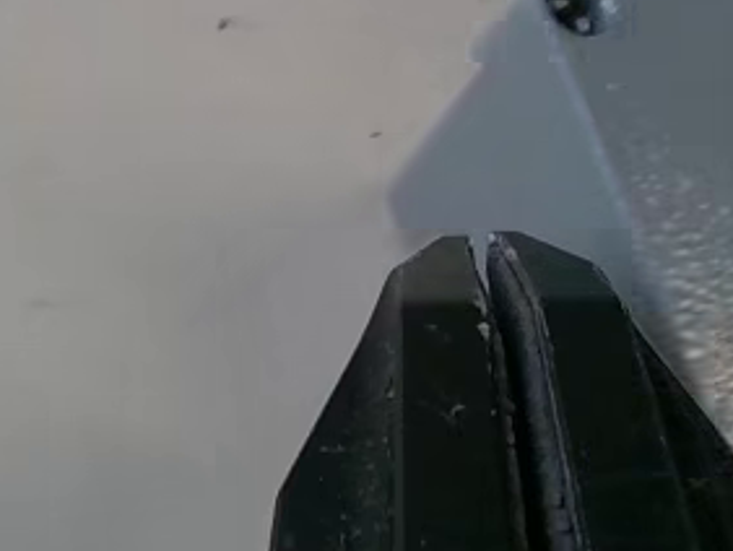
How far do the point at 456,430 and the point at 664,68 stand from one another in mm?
48

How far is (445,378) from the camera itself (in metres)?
0.073

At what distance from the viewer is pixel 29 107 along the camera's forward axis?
14.0 cm

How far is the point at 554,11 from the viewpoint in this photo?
0.326 ft

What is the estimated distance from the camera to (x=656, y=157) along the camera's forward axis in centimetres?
9.5

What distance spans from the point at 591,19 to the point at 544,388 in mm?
43

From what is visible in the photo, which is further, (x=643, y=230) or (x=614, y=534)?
(x=643, y=230)

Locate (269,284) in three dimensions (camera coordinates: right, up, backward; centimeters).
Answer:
(-1.3, -0.1, -14.2)

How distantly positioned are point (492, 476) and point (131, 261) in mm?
84

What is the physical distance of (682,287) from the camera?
9.1cm

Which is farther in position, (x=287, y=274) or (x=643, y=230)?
(x=287, y=274)

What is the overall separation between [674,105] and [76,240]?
0.080 m

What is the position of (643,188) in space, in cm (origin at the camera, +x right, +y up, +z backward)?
(2.5, 0.8, -9.3)

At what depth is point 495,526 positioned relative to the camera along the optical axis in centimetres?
6.3

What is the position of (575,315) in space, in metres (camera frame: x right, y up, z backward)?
(0.016, -0.003, -0.081)

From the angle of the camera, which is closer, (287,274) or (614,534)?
(614,534)

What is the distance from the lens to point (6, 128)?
0.138 metres

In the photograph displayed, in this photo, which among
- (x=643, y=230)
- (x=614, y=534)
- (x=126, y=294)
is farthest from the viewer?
(x=126, y=294)

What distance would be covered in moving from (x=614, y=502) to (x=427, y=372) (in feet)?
0.055

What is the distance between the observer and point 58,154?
139 mm

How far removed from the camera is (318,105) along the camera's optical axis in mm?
152

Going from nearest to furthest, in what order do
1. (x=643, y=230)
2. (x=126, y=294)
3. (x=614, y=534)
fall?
1. (x=614, y=534)
2. (x=643, y=230)
3. (x=126, y=294)
